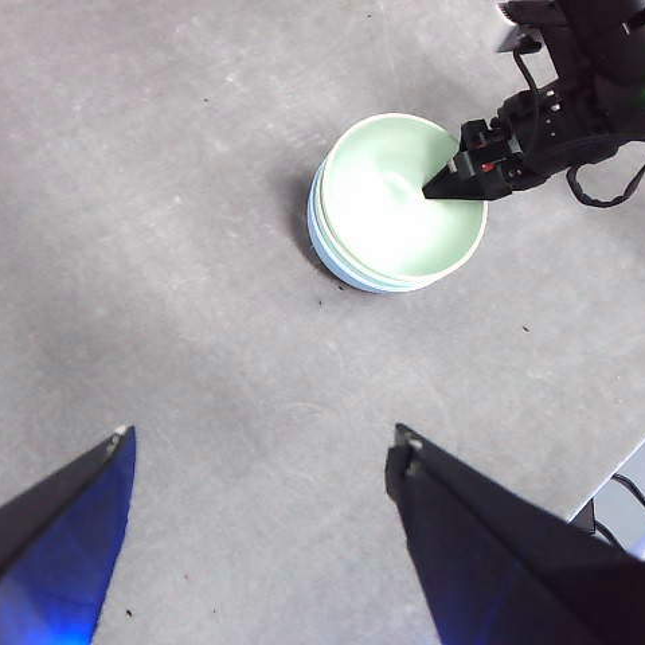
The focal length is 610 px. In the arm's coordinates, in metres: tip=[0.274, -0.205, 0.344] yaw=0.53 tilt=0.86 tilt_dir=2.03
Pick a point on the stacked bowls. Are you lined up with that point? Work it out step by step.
Stacked bowls: pixel (395, 202)
Where the gripper would land, going straight down: (226, 591)
Gap right in the picture ≈ 0.142 m
Gap up in the picture ≈ 0.311 m
Picture right, in the arm's axes = (cos(yaw), sin(yaw)) = (cos(0.53), sin(0.53)) = (0.863, 0.506)
Picture up, in the arm's axes = (-sin(yaw), cos(yaw)) = (-0.506, 0.863)
Move = gap right × picture right + gap up × picture up = 0.142 × (0.863, 0.506) + 0.311 × (-0.506, 0.863) = (-0.035, 0.340) m
Goal = tip + move = (0.274, -0.205) + (-0.035, 0.340) = (0.239, 0.135) m
Length of the move = √((-0.035)² + 0.340²) = 0.342 m
Lined up (within 0.02 m)? 0.342 ≥ 0.02, so no
